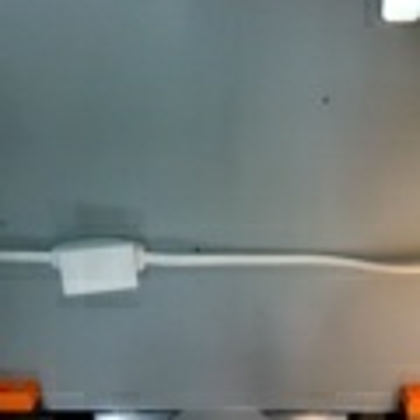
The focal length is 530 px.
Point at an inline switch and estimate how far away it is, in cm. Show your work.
Pixel: (96, 267)
Edges: (57, 267), (141, 267)
Size in pixels = 141 - 57 = 84 px
Real size ≈ 5.0 cm
Depth = focal length · real size / size in pixels = 530 · 5.0 / 84 = 31.5 cm
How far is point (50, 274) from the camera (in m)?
0.352
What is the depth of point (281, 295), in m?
0.359
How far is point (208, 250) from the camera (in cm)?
34.7
